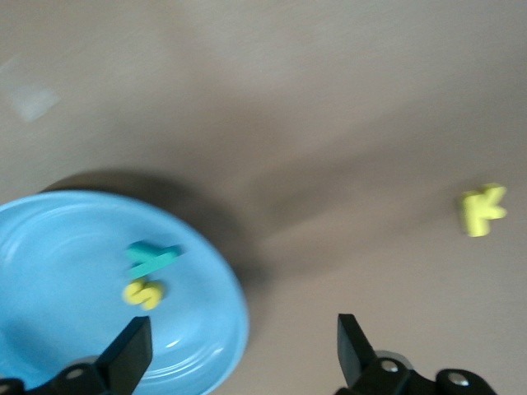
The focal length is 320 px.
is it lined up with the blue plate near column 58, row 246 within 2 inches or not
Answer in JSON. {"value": false}
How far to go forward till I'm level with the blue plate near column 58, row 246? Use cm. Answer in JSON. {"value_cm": 5.2}
